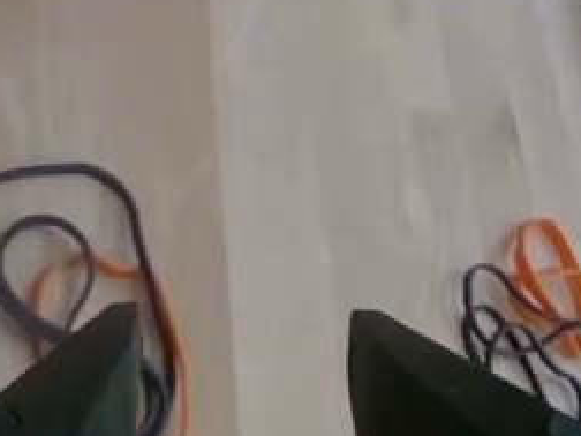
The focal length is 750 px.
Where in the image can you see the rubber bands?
(63, 280)

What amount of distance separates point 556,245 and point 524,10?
14.5 centimetres

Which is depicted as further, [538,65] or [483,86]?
[538,65]

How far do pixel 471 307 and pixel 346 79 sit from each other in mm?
109

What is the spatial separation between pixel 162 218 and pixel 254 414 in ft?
0.224

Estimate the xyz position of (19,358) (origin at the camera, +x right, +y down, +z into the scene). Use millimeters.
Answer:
(-72, 38, 193)

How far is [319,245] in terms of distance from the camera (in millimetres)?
280

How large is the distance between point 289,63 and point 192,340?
0.124 m

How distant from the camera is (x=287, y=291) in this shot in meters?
0.263

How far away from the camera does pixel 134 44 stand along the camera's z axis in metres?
0.250

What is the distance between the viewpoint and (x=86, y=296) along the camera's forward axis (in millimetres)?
207

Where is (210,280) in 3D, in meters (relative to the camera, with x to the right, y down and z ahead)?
(-0.027, 0.020, 0.243)

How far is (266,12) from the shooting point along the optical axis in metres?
0.300

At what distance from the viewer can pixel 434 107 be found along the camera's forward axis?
35.7 cm

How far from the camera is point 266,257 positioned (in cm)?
26.1

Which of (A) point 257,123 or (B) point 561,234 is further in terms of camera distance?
(B) point 561,234

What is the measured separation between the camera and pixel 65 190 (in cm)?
21.6
